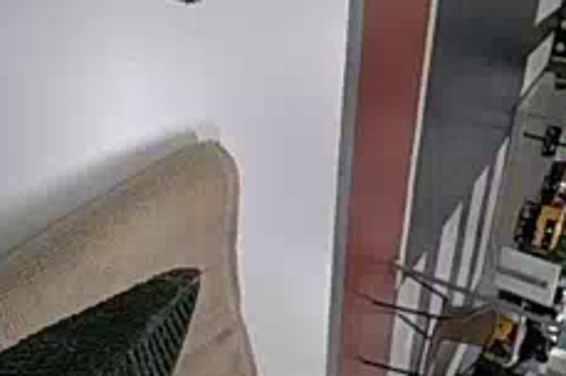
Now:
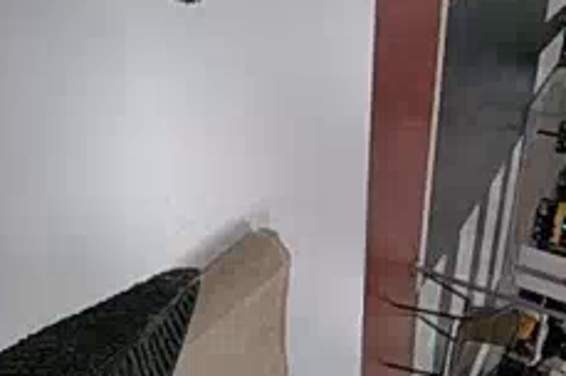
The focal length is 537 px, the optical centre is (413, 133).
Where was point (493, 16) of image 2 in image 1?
[482, 18]
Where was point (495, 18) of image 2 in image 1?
[484, 20]
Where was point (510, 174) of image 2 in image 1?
[494, 175]
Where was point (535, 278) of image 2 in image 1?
[515, 280]
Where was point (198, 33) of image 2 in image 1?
[167, 25]
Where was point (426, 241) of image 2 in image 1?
[407, 239]
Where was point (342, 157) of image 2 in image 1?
[312, 151]
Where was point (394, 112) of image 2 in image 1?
[379, 110]
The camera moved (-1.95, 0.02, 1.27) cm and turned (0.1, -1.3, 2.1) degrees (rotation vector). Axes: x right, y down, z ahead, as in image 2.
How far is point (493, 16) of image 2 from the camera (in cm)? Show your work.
Same point in image 1: (482, 18)
Lens distortion: small
Without the rotation = (482, 18) rotated by (-0.1, 1.3, -2.1) degrees = (490, 16)
Disparity in x = 490 - 493 = -3 px, too small to triangulate
Estimated depth: about 431.4 cm
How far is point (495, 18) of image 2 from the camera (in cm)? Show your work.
Same point in image 1: (484, 20)
Lens distortion: small
Without the rotation = (484, 20) rotated by (-0.1, 1.3, -2.1) degrees = (492, 18)
Disparity in x = 492 - 495 = -3 px, too small to triangulate
Estimated depth: about 438.3 cm
